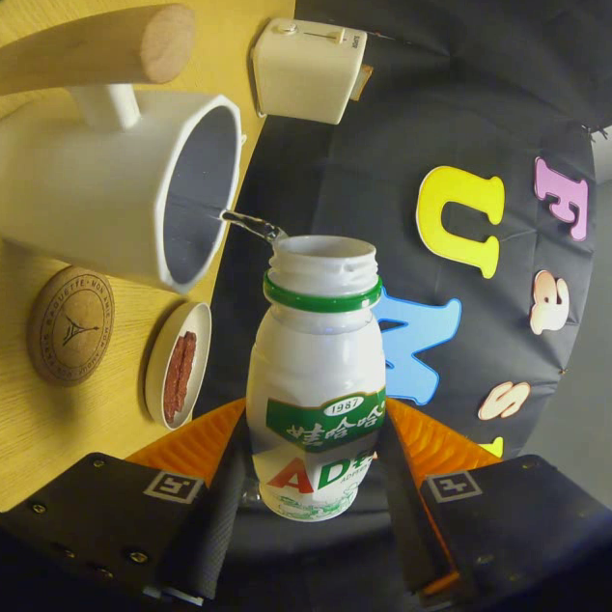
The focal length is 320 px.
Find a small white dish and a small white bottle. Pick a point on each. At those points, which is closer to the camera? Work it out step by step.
Small white dish: pixel (188, 311), depth ≈ 34.2 cm
Small white bottle: pixel (317, 354), depth ≈ 9.6 cm
Compare the depths: 9.6 < 34.2
Closer: small white bottle
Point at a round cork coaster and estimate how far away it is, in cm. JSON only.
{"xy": [72, 309], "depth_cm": 14.5}
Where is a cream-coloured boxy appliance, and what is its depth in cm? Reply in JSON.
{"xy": [313, 74], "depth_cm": 38.0}
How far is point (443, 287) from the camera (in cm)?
83.4
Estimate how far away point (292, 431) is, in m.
0.10
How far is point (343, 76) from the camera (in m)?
0.38
